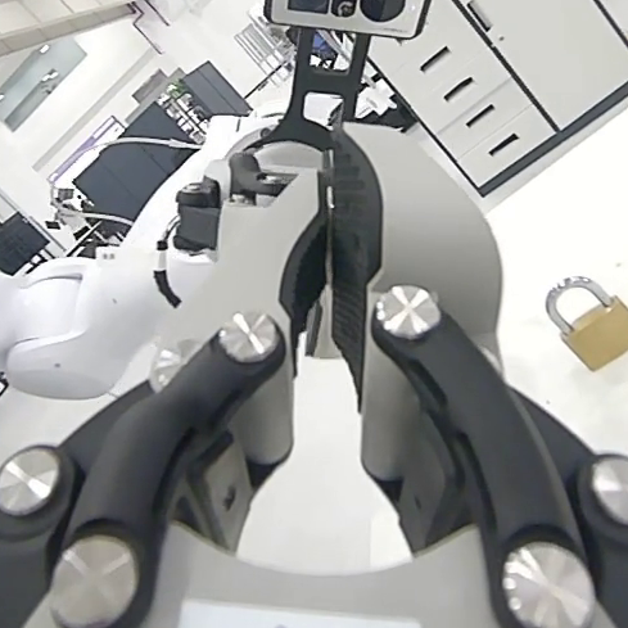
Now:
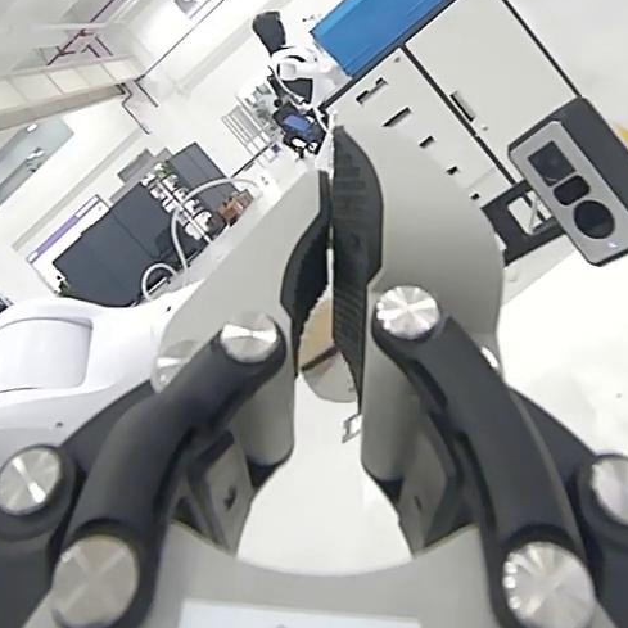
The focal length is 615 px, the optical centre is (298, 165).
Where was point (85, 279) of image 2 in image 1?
[105, 197]
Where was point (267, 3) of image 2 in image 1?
out of view
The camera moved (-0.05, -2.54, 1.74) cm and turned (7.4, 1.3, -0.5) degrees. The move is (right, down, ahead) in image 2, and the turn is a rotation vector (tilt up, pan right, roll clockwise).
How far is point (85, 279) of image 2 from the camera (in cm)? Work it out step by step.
Same point in image 1: (105, 197)
Lens distortion: small
Without the rotation = (105, 197) rotated by (-7.4, -1.3, 0.5) degrees = (86, 276)
Disparity in y = 276 - 279 = -3 px, too small to triangulate
Depth by eye ≈ 433.9 cm
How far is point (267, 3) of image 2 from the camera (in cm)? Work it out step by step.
Same point in image 1: out of view, so can't triangulate
Depth by eye ≈ 618.4 cm
